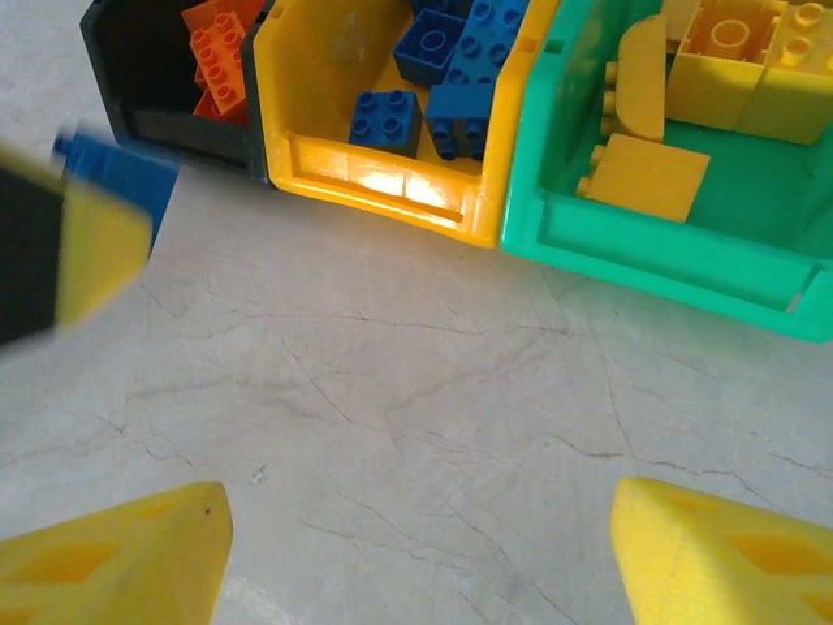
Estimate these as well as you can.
The gripper's vertical error to the yellow bin located at (x=391, y=182), expressed in its own frame, is 0.025 meters up.
The left/right gap between the gripper fingers and the yellow bin located at (x=391, y=182) measures 0.011 meters left.
The yellow bin located at (x=391, y=182) lies ahead of the gripper tips, along the gripper axis, by 0.159 meters.
